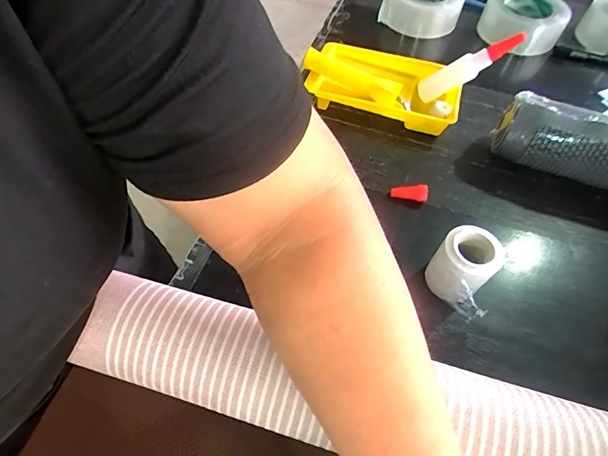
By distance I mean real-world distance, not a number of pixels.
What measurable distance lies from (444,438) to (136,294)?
9.36 inches

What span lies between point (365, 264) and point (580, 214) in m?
0.35

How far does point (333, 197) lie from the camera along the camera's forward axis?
201 mm

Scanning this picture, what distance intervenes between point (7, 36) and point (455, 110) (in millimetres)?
471

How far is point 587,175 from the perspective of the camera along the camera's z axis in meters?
0.42

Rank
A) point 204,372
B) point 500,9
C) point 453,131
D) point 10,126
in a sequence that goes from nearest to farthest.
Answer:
point 10,126 < point 204,372 < point 453,131 < point 500,9

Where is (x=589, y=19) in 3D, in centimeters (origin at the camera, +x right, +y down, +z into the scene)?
(42.2, -30.9, 55.3)

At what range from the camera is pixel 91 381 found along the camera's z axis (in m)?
0.32

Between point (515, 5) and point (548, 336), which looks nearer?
point (548, 336)

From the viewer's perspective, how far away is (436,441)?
197mm

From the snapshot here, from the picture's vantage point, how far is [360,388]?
19.3cm

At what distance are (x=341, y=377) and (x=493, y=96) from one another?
0.49 metres

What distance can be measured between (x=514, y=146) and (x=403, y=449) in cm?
37.4

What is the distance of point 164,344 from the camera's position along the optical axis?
27.6 cm

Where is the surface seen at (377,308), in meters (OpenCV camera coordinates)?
(0.038, 0.042, 0.196)

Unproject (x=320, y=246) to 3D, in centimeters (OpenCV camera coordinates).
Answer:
(0.8, 1.0, 19.6)

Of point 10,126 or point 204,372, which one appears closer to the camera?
point 10,126

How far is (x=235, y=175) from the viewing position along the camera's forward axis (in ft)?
0.56

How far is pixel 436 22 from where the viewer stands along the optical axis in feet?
2.06

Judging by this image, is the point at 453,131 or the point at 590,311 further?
the point at 453,131

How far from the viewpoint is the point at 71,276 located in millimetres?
187

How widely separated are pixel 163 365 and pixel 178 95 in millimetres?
209

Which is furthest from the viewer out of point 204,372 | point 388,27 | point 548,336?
point 388,27
